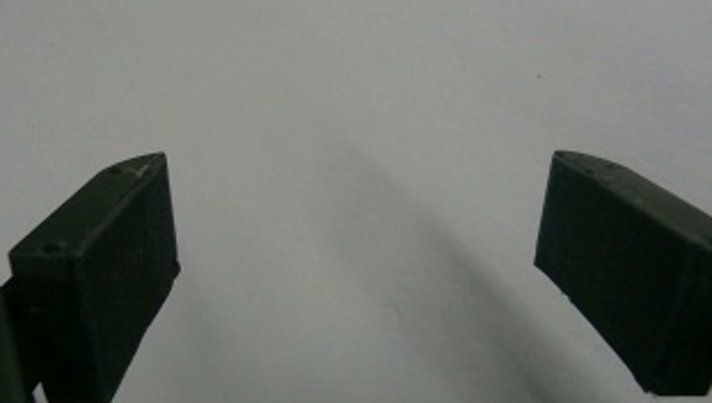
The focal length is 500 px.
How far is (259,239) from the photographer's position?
0.153 meters

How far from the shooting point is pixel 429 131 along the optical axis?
0.157 metres

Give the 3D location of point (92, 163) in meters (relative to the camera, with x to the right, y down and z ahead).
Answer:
(-0.099, -0.014, 0.179)

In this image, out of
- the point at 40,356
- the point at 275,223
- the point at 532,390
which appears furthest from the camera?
the point at 275,223

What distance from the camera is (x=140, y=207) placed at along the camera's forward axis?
84mm

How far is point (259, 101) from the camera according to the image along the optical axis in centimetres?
17.6

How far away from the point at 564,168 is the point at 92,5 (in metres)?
0.221

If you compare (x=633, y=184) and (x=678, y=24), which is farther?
(x=678, y=24)

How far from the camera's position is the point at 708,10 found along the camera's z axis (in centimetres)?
15.7

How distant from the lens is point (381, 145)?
15.8cm

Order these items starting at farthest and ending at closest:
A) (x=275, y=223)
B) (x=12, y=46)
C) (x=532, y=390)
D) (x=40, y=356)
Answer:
1. (x=12, y=46)
2. (x=275, y=223)
3. (x=532, y=390)
4. (x=40, y=356)

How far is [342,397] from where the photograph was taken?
12.8cm

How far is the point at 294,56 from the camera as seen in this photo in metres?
0.182

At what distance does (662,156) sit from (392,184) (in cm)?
7.3

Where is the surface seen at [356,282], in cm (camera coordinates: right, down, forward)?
(0.0, 2.3, 14.1)

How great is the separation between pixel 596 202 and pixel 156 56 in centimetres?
17.5

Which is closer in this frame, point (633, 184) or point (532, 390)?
point (633, 184)

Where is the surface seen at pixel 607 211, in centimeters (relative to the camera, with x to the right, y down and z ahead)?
(4.1, 0.2, 8.5)

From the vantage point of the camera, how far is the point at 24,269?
65 mm

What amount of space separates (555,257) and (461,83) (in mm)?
80

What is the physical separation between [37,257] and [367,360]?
8.8 cm

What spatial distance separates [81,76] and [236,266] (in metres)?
0.120

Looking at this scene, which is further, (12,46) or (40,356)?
(12,46)
